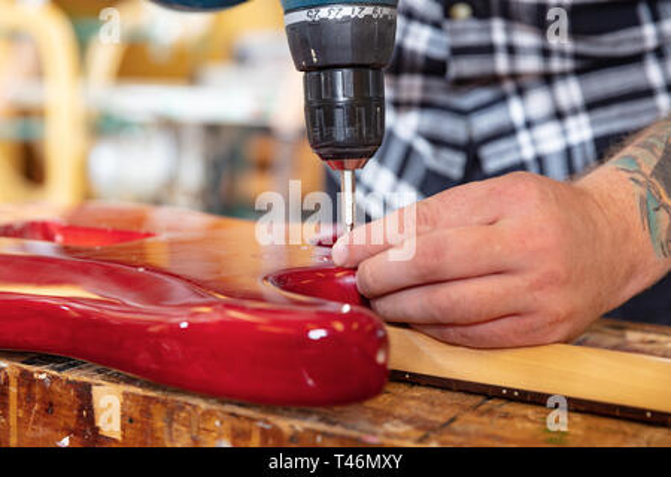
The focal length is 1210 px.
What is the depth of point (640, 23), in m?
0.771
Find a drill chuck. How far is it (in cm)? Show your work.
Pixel: (345, 114)
Edges: (345, 69), (345, 167)
Size in the image = 167 - 69 = 98 px
True size ≈ 4.6 cm
Distance from the camera = focal length * true size / size in the image = 1210 * 4.6 / 98 = 56.8 cm
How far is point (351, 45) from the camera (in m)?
0.548
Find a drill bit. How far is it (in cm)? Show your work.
Pixel: (348, 198)
Edges: (348, 170), (349, 231)
Size in the image = sqrt((349 - 348)^2 + (231 - 170)^2) = 61 px
True size ≈ 3.0 cm
Distance from the camera = focal length * true size / size in the image = 1210 * 3.0 / 61 = 59.5 cm
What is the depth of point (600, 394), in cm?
53.4
